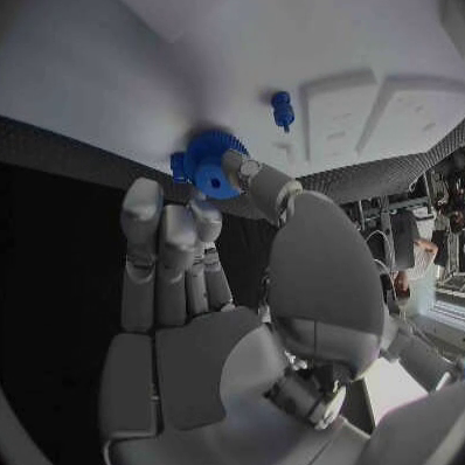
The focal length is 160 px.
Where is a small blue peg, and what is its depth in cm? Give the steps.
Location: (283, 112)
Endpoints: (278, 92), (288, 133)
Apparent size = sqrt((288 - 278)**2 + (133 - 92)**2) = 42 px
Physical size ~ 2.4 cm
Depth = focal length * physical size / apparent size = 160 * 2.4 / 42 = 9.1 cm
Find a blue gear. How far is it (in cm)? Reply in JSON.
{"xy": [210, 164], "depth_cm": 11.7}
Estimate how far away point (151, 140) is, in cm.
12.0
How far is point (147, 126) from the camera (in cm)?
10.3
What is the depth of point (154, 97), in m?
0.081
